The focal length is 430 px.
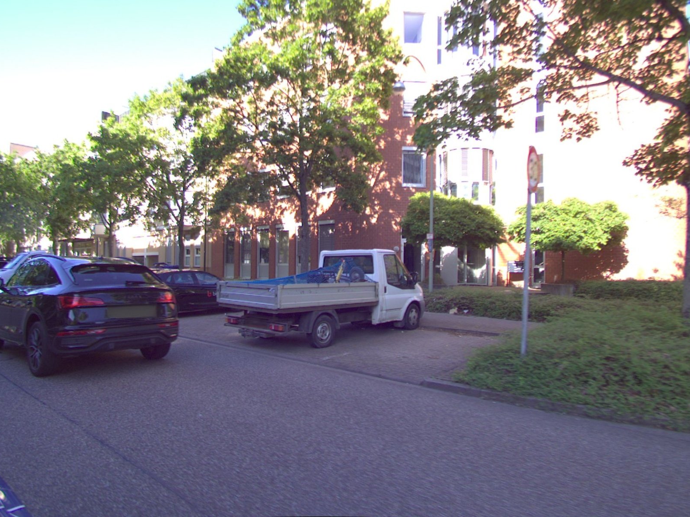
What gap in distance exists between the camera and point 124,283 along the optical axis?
5.07 meters

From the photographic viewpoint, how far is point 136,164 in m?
20.2

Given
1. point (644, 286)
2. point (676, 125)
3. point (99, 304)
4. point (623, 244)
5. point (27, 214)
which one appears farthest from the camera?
point (27, 214)

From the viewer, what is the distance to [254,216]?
27.2 meters

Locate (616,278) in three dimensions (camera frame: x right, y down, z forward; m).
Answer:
(10.06, 0.71, 16.57)

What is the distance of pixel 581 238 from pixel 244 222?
19018mm

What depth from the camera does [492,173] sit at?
2197 cm

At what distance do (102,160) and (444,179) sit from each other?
1828cm

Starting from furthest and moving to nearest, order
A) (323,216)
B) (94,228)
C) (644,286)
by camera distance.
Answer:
(94,228)
(323,216)
(644,286)

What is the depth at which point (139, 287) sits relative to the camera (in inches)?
201

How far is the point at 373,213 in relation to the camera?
21725mm

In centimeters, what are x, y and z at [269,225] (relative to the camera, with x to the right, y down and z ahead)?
(-466, -200, 2633)

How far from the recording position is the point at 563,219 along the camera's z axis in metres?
17.3

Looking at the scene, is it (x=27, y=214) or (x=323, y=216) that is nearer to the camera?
(x=323, y=216)

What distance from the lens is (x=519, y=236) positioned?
1877 centimetres

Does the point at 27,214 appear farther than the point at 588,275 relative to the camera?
Yes

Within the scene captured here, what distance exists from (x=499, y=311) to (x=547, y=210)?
7.48 meters

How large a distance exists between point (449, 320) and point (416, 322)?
0.95 meters

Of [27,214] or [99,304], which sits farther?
[27,214]

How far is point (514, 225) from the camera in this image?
19.8 m

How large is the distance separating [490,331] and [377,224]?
41.2 ft

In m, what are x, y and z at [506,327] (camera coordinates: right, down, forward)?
(3.65, 1.52, 10.01)

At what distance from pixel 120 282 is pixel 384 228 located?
1721 centimetres
